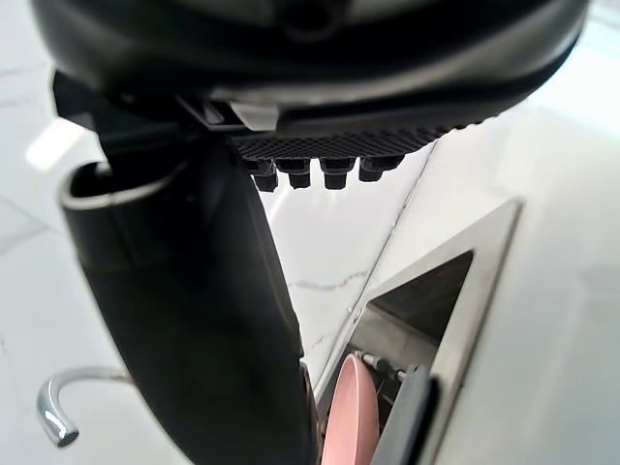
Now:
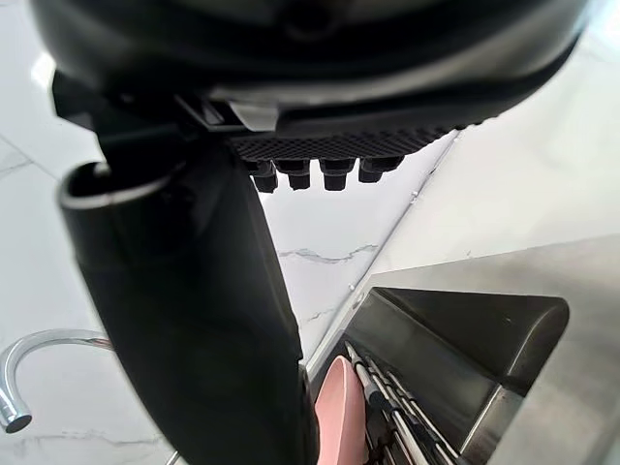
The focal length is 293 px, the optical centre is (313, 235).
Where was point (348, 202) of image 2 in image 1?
[338, 235]
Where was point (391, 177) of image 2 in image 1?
[373, 211]
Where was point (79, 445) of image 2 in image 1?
out of view
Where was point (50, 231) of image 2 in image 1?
[72, 281]
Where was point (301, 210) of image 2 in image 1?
[298, 245]
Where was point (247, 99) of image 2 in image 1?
on the gripper
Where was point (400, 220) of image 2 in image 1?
[385, 246]
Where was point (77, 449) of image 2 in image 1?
out of view
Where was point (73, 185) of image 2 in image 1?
on the gripper
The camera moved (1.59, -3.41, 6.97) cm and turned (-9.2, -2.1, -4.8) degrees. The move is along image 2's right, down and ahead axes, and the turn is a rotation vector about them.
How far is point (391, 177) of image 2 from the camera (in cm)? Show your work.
Same point in image 1: (373, 211)
Lens distortion: small
Without the rotation = (373, 211) rotated by (9.2, 2.1, 4.8) degrees = (390, 168)
Shift in y = 168 - 177 = -9 px, too small to triangulate
Depth: about 55.6 cm
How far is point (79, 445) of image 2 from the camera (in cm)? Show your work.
Same point in image 1: out of view, so can't triangulate
Depth: about 48.6 cm
